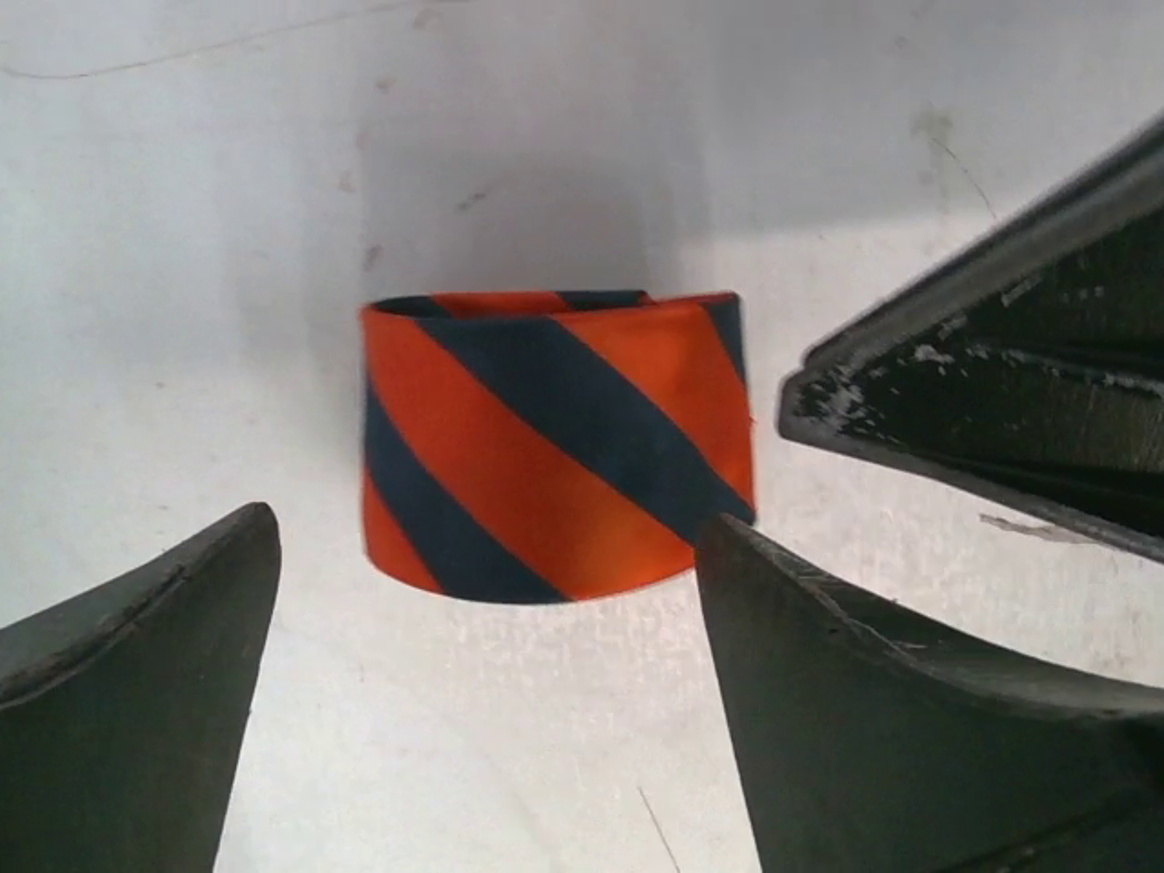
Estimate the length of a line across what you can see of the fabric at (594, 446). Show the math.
Physical size ≈ 8.8 cm
Edge pixels: (364, 448), (749, 445)
Size in the image = √((749 − 364)² + (448 − 445)²) = 385 px
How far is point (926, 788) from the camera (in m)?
0.071
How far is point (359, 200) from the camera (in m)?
0.213
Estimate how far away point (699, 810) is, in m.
0.254
